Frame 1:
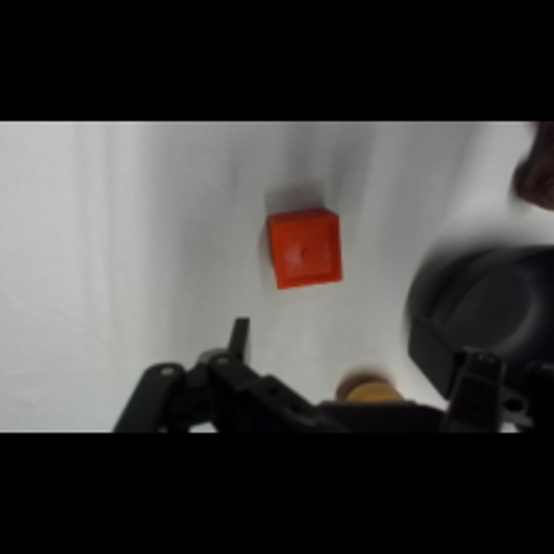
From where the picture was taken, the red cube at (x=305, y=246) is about 9.5 inches away.
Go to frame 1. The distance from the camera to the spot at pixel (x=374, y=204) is 11.1 inches.
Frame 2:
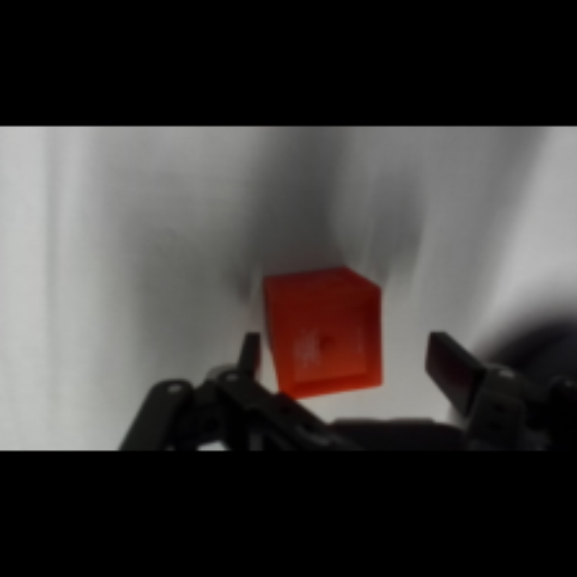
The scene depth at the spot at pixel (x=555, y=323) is 9.0 inches.
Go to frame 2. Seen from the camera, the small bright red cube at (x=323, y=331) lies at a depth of 6.0 inches.
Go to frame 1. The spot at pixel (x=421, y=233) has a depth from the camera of 11.5 inches.
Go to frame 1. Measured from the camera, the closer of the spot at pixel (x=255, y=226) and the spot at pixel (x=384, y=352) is the spot at pixel (x=255, y=226).
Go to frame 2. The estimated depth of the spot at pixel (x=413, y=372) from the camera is 8.8 inches.
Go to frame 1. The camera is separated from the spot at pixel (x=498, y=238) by 11.7 inches.
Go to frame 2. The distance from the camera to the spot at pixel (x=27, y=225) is 6.7 inches.
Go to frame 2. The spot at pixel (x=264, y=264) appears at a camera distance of 7.5 inches.
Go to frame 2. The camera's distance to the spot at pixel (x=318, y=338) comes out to 6.0 inches.
